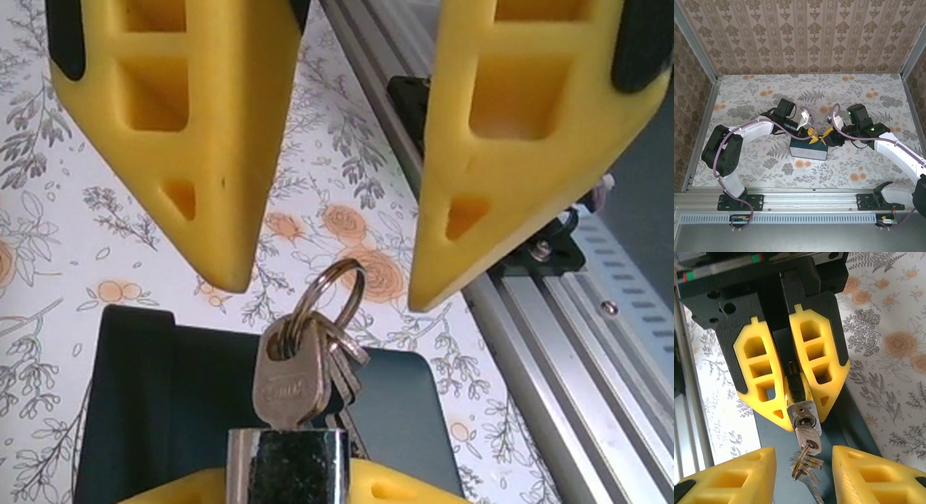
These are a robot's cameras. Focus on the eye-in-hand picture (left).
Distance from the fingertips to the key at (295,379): 0.02 m.
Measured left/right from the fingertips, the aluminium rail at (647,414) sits 0.19 m right.
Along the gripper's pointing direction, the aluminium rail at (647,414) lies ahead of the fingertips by 0.19 m.
